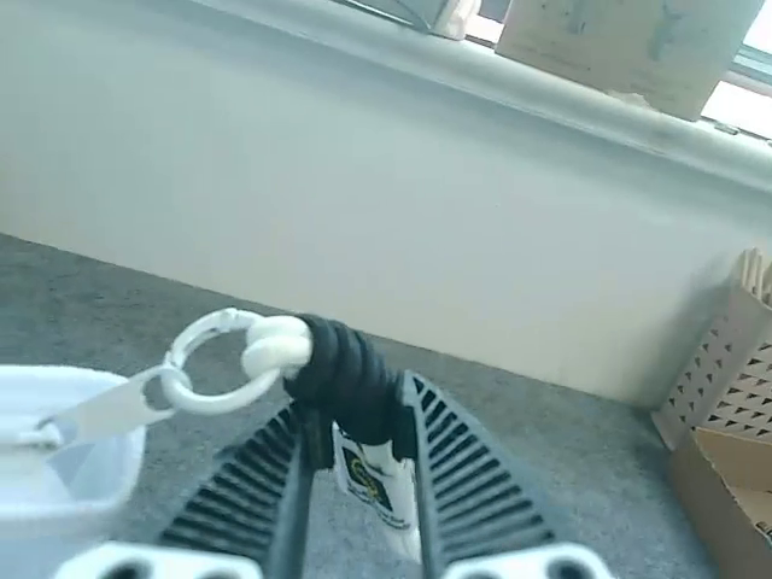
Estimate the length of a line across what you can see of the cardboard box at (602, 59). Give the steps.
Actual size: about 16.0 cm
Edge pixels: (516, 59), (731, 59)
Size in the image = 731 - 516 = 215 px
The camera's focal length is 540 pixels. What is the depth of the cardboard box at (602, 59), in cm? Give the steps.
Distance from the camera = focal length * actual size / size in the image = 540 * 16.0 / 215 = 40.2 cm
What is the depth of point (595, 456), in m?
0.457
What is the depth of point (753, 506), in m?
0.449
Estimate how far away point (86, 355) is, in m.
0.387
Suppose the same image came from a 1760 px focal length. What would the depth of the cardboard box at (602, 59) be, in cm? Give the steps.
Distance from the camera = focal length * actual size / size in the image = 1760 * 16.0 / 215 = 131.0 cm
